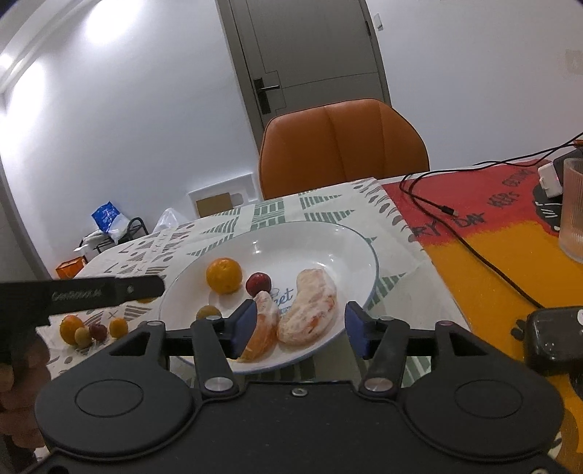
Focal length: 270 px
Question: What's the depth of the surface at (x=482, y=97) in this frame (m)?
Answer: 0.668 m

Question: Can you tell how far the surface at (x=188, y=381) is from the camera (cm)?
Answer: 19.2 cm

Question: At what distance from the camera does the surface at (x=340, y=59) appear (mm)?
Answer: 1380 mm

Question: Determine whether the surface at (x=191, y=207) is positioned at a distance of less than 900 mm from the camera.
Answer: No

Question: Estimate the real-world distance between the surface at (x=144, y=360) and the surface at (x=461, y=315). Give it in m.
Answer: 0.199 m

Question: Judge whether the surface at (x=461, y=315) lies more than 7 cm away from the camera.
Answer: Yes

